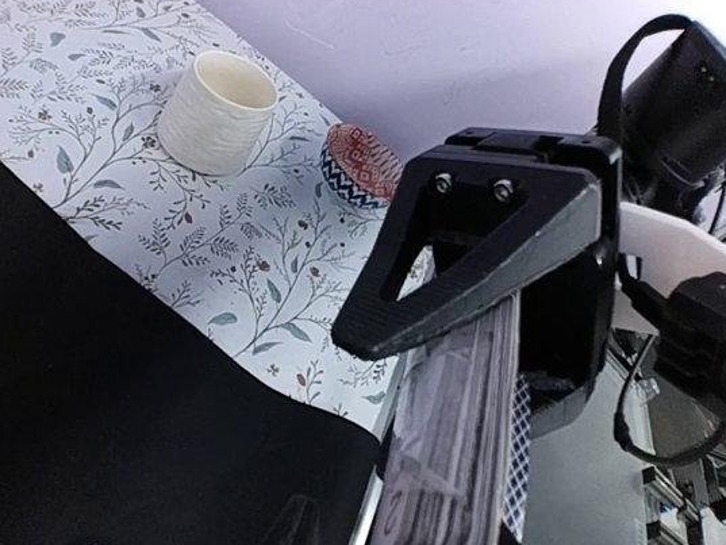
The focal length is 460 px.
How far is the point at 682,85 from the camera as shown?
145mm

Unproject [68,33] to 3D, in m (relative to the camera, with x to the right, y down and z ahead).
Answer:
(-0.332, -0.267, 0.397)

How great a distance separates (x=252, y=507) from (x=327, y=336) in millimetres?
174

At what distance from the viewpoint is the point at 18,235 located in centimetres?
26.8

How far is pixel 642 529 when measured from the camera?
0.56 meters

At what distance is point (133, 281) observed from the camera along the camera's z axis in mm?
312

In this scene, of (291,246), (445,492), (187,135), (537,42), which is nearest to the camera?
(445,492)

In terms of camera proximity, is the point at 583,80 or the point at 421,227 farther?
the point at 583,80

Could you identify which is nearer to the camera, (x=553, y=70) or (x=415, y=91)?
(x=553, y=70)

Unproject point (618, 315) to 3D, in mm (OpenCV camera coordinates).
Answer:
(97, 16, 157)

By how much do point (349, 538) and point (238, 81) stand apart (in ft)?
1.35

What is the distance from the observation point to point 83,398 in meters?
0.24

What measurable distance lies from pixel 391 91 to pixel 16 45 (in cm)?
51.5

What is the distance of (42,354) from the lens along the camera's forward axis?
0.791 ft

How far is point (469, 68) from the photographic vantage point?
61.3 centimetres

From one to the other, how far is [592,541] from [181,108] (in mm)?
679

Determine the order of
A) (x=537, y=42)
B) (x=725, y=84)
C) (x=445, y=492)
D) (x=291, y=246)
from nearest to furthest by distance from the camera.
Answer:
(x=445, y=492) < (x=725, y=84) < (x=291, y=246) < (x=537, y=42)

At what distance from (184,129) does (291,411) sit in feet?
0.86

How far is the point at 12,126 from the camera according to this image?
0.30 meters

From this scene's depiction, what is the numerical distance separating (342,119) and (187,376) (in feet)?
1.73

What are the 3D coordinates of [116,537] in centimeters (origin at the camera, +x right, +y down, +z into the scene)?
(-14.4, 15.1, 21.0)

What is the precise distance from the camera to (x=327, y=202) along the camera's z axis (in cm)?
52.0

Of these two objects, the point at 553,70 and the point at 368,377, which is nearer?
the point at 368,377
